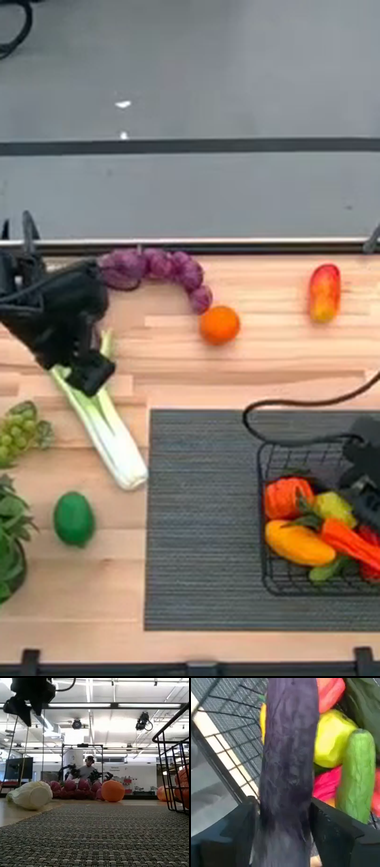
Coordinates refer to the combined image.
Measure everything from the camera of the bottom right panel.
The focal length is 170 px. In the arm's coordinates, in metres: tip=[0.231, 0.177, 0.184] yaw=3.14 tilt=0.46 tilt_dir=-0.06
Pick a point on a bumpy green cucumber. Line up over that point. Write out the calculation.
Bumpy green cucumber: at (355, 775)
Spot straight below the gripper: (283, 802)
Offset right in the image ≈ 0.042 m
Offset up in the image ≈ -0.007 m, after correcting for the viewing angle (in raw pixels, the point is above the landing spot)
Image right, in the arm's axes = (cos(yaw), sin(yaw)) = (cos(3.14), sin(3.14)) = (-1.000, 0.002)
Image up, in the arm's axes = (-sin(yaw), cos(yaw)) = (-0.002, -1.000)
Move = offset right · image right + offset up · image up = 0.042 · (-1.000, 0.002) + (-0.007) · (-0.002, -1.000) = (-0.042, 0.007) m
New position = tip + move = (0.231, 0.177) + (-0.042, 0.007) = (0.189, 0.184) m
Distance to move = √((-0.042)² + 0.007²) = 0.043 m
Lined up to begin with (within 0.02 m)? 0.043 ≥ 0.02, so no
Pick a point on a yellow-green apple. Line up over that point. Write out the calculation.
Yellow-green apple: at (331, 739)
Spot straight below the gripper: (283, 802)
Offset right in the image ≈ 0.011 m
Offset up in the image ≈ 0.026 m
Image right, in the arm's axes = (cos(yaw), sin(yaw)) = (cos(3.14), sin(3.14)) = (-1.000, 0.002)
Image up, in the arm's axes = (-sin(yaw), cos(yaw)) = (-0.002, -1.000)
Move = offset right · image right + offset up · image up = 0.011 · (-1.000, 0.002) + 0.026 · (-0.002, -1.000) = (-0.011, -0.026) m
New position = tip + move = (0.231, 0.177) + (-0.011, -0.026) = (0.220, 0.151) m
Distance to move = √((-0.011)² + (-0.026)²) = 0.028 m
Lined up to begin with (within 0.02 m)? 0.028 ≥ 0.02, so no
